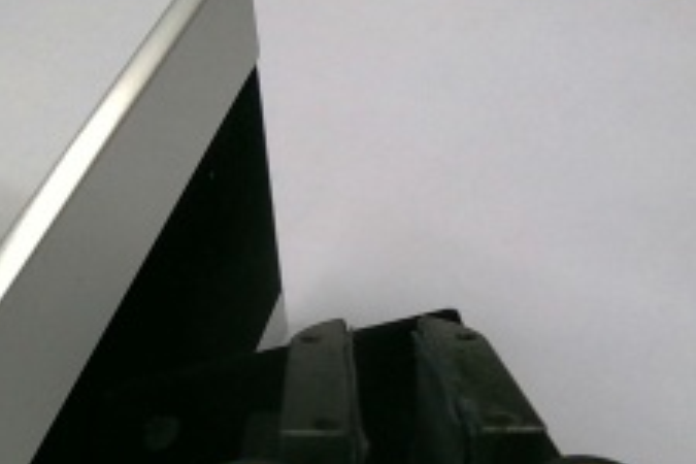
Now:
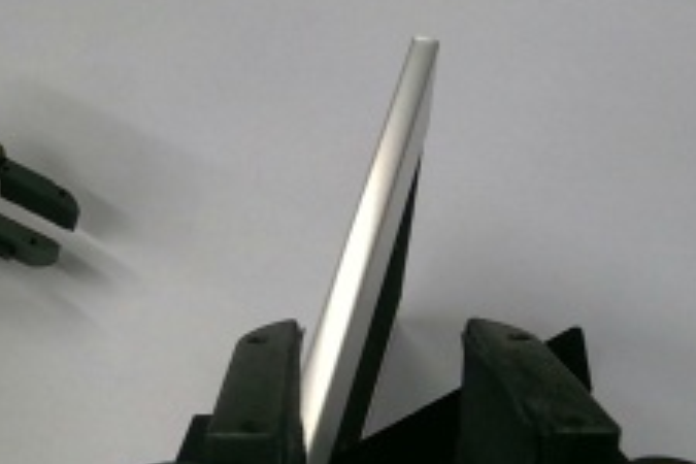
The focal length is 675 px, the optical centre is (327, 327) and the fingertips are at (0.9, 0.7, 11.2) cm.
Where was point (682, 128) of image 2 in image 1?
[587, 140]
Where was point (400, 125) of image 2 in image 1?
[174, 27]
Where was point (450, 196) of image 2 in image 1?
[353, 204]
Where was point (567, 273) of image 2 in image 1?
[466, 275]
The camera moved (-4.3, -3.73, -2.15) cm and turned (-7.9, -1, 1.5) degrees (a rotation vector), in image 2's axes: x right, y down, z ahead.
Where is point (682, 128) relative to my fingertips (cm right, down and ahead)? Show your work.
Same point in image 1: (587, 140)
Lens distortion: small
Without the rotation = (587, 140) rotated by (7.9, 1, -1.5) degrees = (608, 26)
Disparity in y = 26 - 128 = -102 px
Pixels from centre = 26 - 327 = -301 px
Depth = (focal length · move down - pixels from centre · move ahead) / disparity = (675 · (-3.73) - (-301) · (-2.15)) / (-102) = (-2517.75 - 647.15) / (-102) = -3164.9 / (-102) = 31.0 cm
Right of the camera ≈ 16.4 cm
Down from the camera ≈ -9.3 cm
Offset = (right, down, depth) - fingertips = (16.4, -9.3, 31.0) - (0.9, 0.7, 11.2) = (15.5, -10.0, 19.8) cm
Would the fingertips close on that exact spot? no
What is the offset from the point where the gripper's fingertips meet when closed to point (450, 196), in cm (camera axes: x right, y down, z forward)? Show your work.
Same point in image 1: (353, 204)
Lens distortion: small
Without the rotation = (353, 204) rotated by (7.9, 1, -1.5) degrees = (361, 104)
Disparity in y = 104 - 196 = -92 px
Pixels from centre = 104 - 327 = -223 px
Depth = (focal length · move down - pixels from centre · move ahead) / disparity = (675 · (-3.73) - (-223) · (-2.15)) / (-92) = (-2517.75 - 479.45) / (-92) = -2997.2 / (-92) = 32.6 cm
Right of the camera = (x - centre x) · depth / focal length = (450 - 327) · 32.6 / 675 = 5.9 cm
Down from the camera = (y - centre y) · depth / focal length = (196 - 327) · 32.6 / 675 = -6.3 cm
Offset = (right, down, depth) - fingertips = (5.9, -6.3, 32.6) - (0.9, 0.7, 11.2) = (5.0, -7.0, 21.4) cm
Would the fingertips close on that exact spot? no
